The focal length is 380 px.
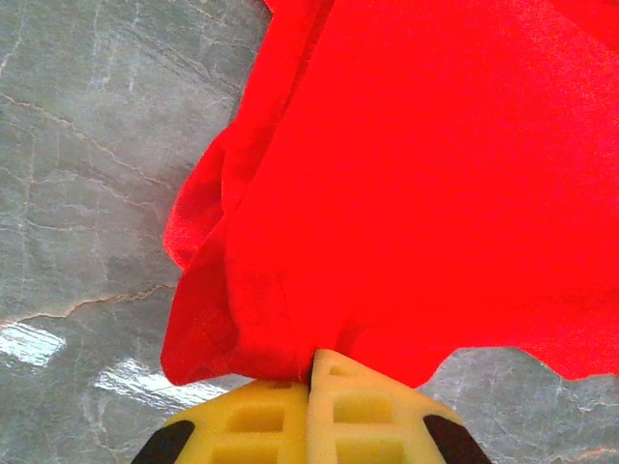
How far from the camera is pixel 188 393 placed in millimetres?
152

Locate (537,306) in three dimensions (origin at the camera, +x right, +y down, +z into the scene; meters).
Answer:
(0.108, 0.035, 0.176)

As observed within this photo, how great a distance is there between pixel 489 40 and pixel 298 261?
4.83 inches

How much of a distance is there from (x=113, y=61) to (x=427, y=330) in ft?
0.53

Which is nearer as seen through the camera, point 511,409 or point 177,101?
point 177,101

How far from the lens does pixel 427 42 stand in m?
0.15

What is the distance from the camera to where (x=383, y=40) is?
0.493 ft

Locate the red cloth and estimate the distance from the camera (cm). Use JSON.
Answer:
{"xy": [416, 193], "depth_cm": 15.7}

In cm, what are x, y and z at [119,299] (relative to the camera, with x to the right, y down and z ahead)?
(-6.9, 2.5, 14.1)

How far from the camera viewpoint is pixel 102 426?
143 millimetres

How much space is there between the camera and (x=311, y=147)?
14.7 centimetres

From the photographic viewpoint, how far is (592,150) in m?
0.17

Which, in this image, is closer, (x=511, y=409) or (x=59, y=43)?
(x=59, y=43)

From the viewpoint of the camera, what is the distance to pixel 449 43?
0.15 metres

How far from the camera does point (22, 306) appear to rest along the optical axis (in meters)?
0.13

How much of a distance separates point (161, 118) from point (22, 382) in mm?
106

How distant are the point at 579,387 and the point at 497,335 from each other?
0.310ft
